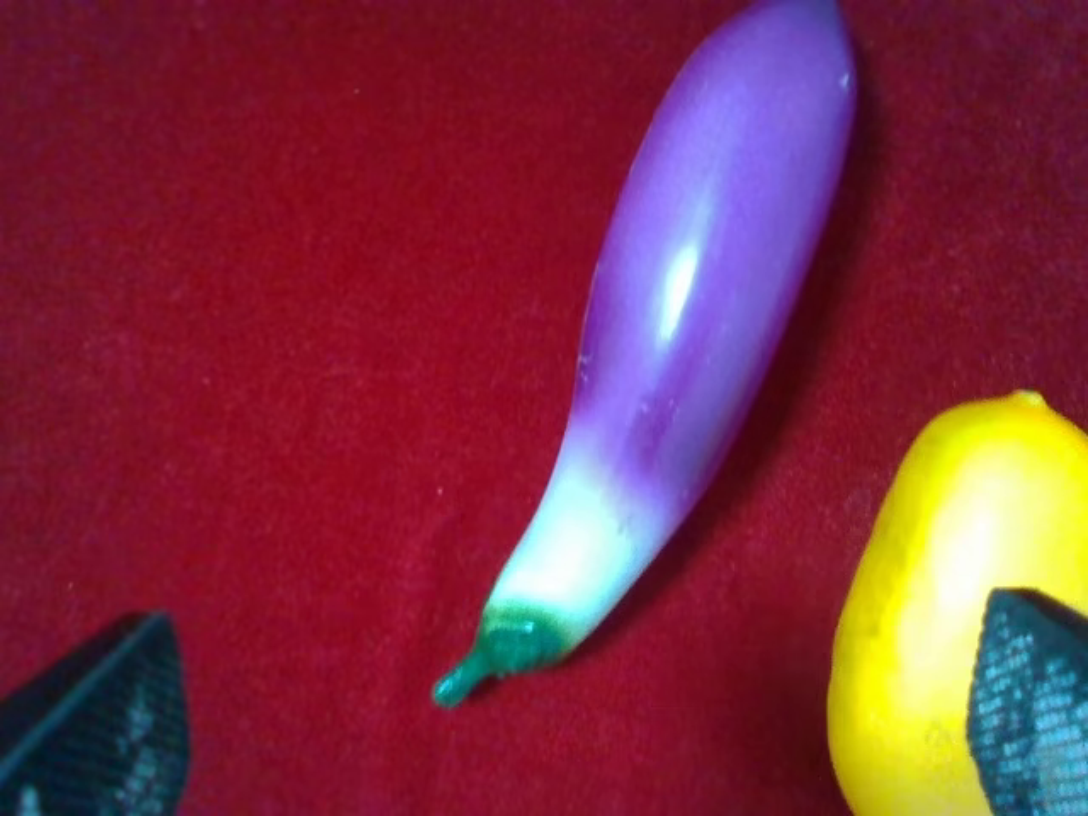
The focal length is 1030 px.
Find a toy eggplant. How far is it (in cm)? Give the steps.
Pixel: (723, 204)
Opposite edges: (584, 332), (754, 397)
Apparent size = √((754 - 584)² + (397 - 332)²) = 182 px
Real size ≈ 4.5 cm
Depth = focal length × real size / apparent size = 1030 × 4.5 / 182 = 25.5 cm
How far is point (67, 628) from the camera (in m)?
0.295
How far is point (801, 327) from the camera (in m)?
0.291
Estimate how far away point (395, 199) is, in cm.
28.8
